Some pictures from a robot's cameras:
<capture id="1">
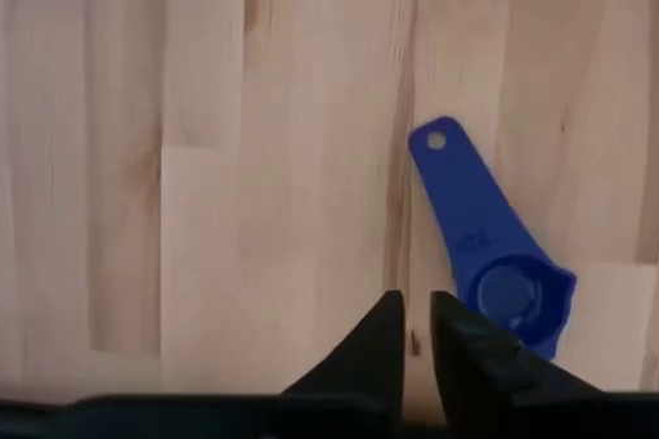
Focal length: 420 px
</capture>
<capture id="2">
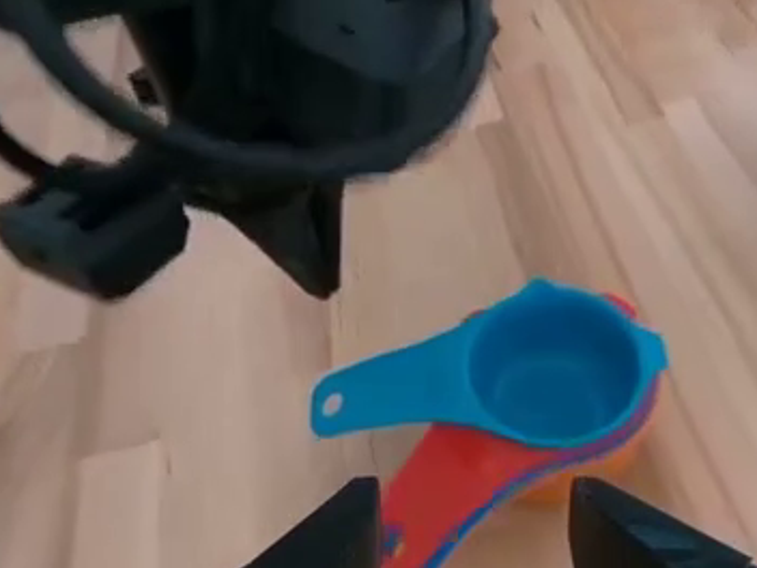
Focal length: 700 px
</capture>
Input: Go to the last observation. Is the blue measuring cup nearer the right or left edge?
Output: Right.
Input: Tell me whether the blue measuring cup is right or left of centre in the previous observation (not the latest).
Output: Right.
